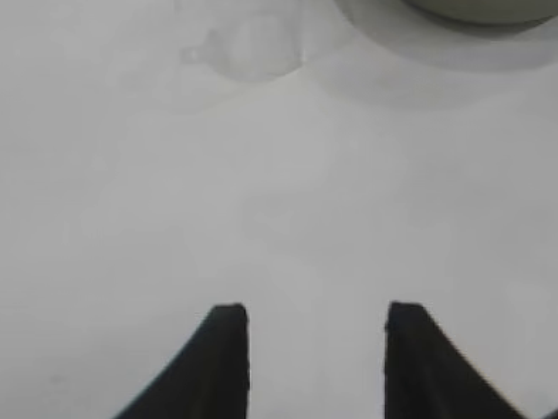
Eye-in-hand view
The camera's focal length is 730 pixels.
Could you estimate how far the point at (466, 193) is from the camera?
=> Estimated at 41.0 centimeters.
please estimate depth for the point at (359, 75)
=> Looks like 46.6 centimeters.
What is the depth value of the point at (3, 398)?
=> The point at (3, 398) sits about 36.8 centimeters away.
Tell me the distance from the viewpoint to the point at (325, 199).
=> Roughly 41.6 centimeters from the viewpoint.
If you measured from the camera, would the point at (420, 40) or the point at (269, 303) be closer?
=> That's the point at (269, 303).
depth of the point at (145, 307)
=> Its depth is about 38.9 centimeters.
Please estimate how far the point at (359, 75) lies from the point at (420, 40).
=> They're about 5.1 centimeters apart.
